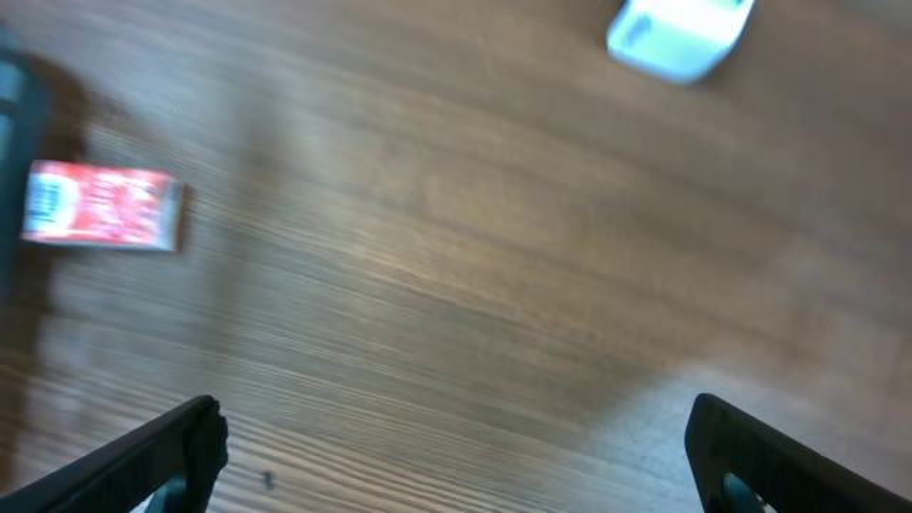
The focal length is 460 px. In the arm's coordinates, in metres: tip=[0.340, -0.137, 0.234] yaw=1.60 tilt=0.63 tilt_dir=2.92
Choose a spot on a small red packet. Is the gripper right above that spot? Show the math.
Small red packet: at (103, 207)
Spot straight below the gripper: (395, 353)
Gap right in the image ≈ -0.187 m
Gap up in the image ≈ 0.093 m
Image right, in the arm's axes = (cos(yaw), sin(yaw)) = (cos(1.60), sin(1.60)) = (-0.029, 1.000)
Image up, in the arm's axes = (-sin(yaw), cos(yaw)) = (-1.000, -0.029)
Move = gap right × image right + gap up × image up = -0.187 × (-0.029, 1.000) + 0.093 × (-1.000, -0.029) = (-0.088, -0.190) m
Goal = tip + move = (0.340, -0.137) + (-0.088, -0.190) = (0.252, -0.327) m
Length of the move = √((-0.088)² + (-0.190)²) = 0.209 m
Lined up (within 0.02 m)? 0.209 ≥ 0.02, so no
